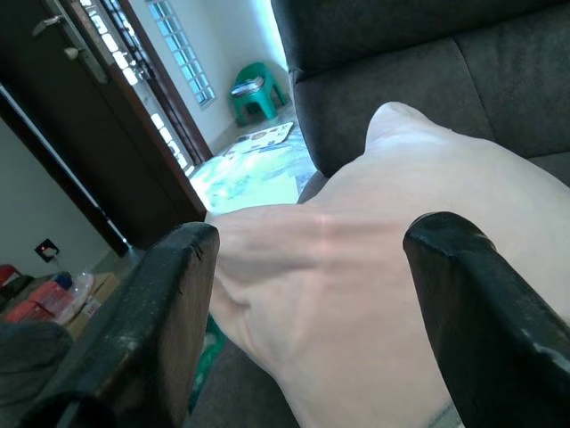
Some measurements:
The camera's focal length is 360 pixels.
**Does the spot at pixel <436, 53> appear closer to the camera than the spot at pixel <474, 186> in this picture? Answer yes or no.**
No

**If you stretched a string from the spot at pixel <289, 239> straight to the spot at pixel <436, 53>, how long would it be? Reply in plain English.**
Just about 42.1 centimetres.

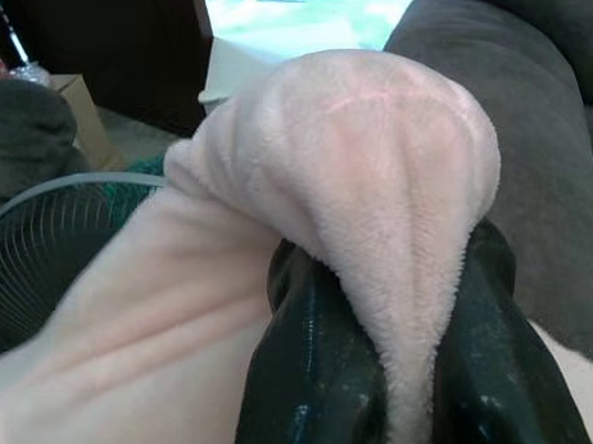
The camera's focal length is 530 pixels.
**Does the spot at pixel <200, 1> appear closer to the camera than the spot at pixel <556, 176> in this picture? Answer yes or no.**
No

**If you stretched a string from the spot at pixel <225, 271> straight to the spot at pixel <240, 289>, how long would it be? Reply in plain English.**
Just about 0.5 centimetres.

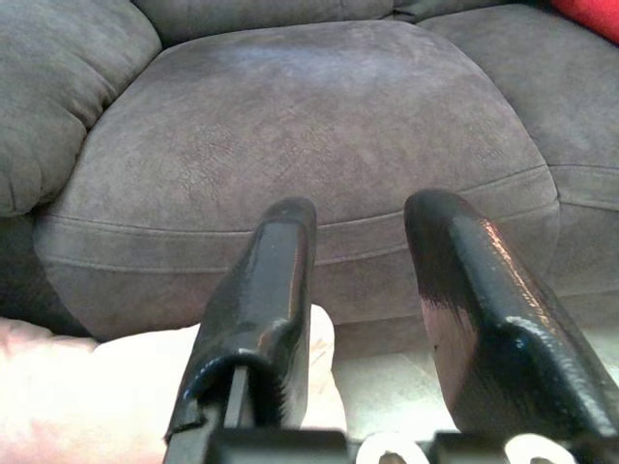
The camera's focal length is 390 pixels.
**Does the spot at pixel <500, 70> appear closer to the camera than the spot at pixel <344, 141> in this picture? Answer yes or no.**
No

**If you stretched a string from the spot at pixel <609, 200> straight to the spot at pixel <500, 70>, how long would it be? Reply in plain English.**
Just about 20.7 centimetres.

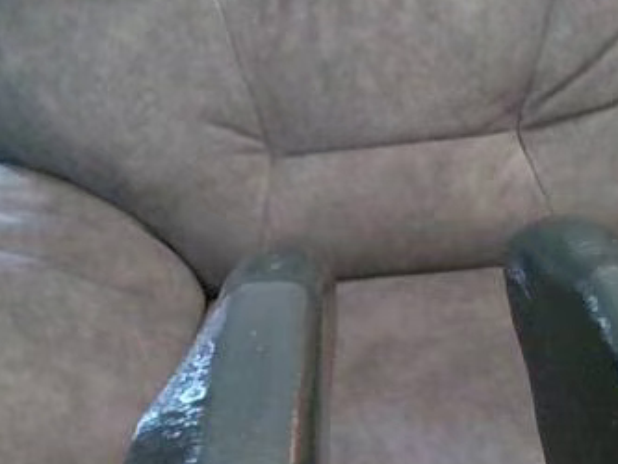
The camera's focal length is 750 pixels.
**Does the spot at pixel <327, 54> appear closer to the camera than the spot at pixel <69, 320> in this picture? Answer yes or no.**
No

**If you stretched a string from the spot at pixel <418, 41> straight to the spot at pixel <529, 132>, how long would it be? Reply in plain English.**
Just about 12.6 centimetres.

